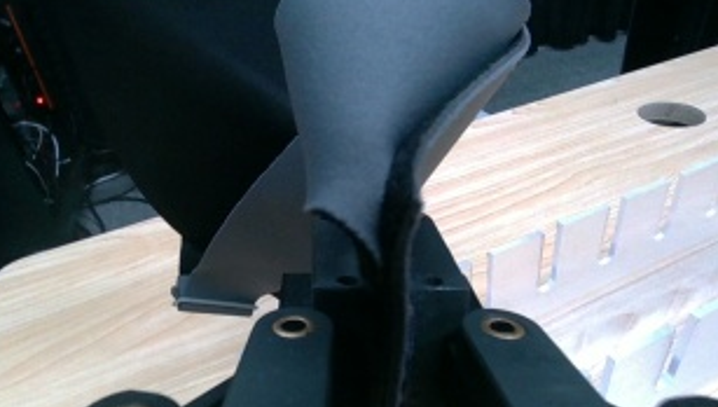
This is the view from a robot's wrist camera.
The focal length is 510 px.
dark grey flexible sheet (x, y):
(384, 69)
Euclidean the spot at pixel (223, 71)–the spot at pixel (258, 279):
7cm
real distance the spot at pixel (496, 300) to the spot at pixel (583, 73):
231cm
